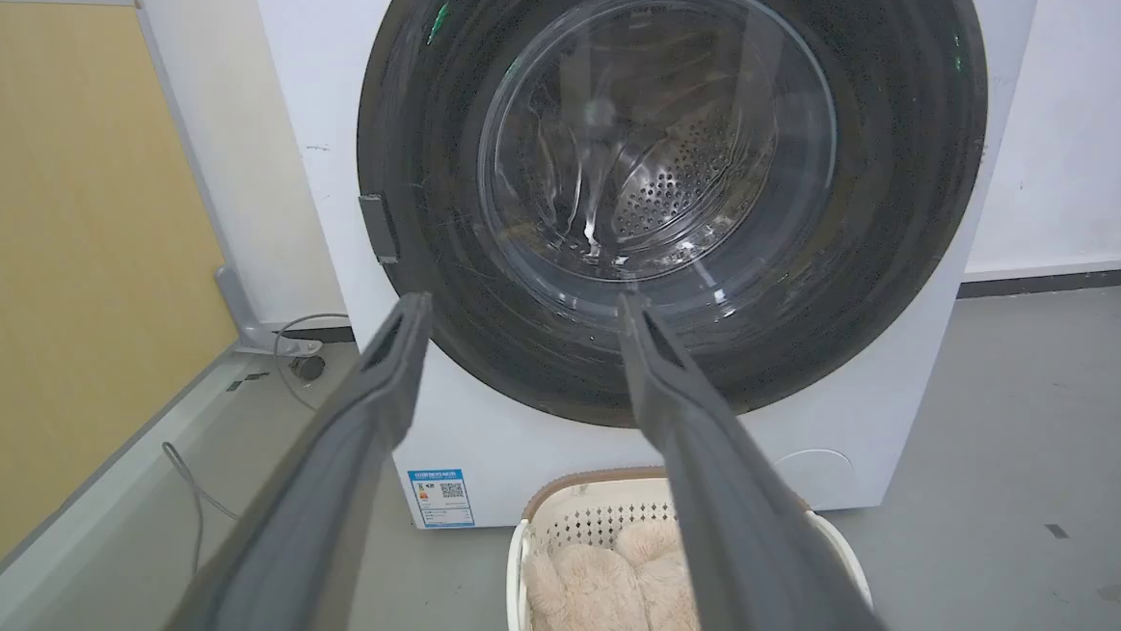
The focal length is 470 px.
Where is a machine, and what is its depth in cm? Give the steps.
Location: (684, 124)
Endpoints: (326, 235), (973, 235)
Apparent span = 973 - 326 = 647 px
Actual span ~ 60.0 cm
Distance from the camera = focal length * actual span / apparent span = 470 * 60.0 / 647 = 43.6 cm
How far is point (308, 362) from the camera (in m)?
1.022
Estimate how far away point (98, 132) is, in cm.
73.8
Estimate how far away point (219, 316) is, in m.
1.006
